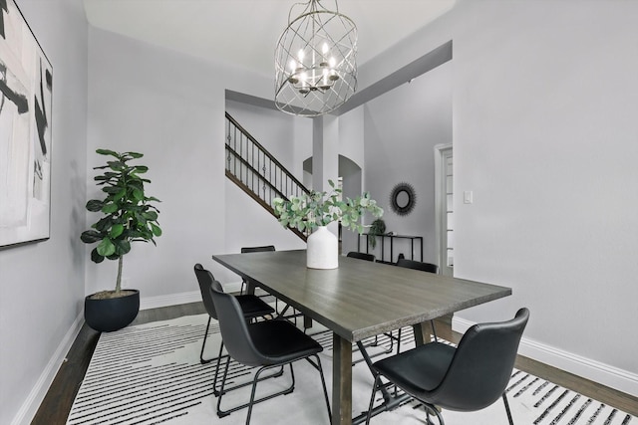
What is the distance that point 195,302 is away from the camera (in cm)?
386

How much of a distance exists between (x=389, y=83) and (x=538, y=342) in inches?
131

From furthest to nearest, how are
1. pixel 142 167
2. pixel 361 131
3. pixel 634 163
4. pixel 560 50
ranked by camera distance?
pixel 361 131 > pixel 142 167 > pixel 560 50 > pixel 634 163

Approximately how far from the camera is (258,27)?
11.2ft

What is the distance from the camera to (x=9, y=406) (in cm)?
143

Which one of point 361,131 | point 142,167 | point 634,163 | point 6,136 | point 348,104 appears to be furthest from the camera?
point 361,131

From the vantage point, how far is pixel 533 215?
7.96ft

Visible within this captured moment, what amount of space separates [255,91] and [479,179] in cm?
326

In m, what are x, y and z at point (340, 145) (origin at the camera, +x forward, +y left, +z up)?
(6.93, -0.49, 1.52)

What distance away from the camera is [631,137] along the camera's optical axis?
195 centimetres

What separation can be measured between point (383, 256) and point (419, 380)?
208 inches

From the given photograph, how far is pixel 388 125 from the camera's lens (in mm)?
6543

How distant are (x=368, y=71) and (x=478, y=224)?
8.54 ft

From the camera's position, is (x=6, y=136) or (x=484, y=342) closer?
(x=484, y=342)

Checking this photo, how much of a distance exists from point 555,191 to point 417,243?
352 centimetres

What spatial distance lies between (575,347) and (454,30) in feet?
9.83

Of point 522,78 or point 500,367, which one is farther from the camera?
point 522,78

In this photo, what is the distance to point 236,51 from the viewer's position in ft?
12.8

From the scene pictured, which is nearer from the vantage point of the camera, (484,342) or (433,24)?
(484,342)

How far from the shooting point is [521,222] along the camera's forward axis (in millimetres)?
2502

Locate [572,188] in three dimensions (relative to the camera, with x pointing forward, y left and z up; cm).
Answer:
(221, -185, 17)

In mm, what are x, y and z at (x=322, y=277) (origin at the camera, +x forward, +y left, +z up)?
(1855, -21, -396)

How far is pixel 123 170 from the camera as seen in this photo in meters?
2.81
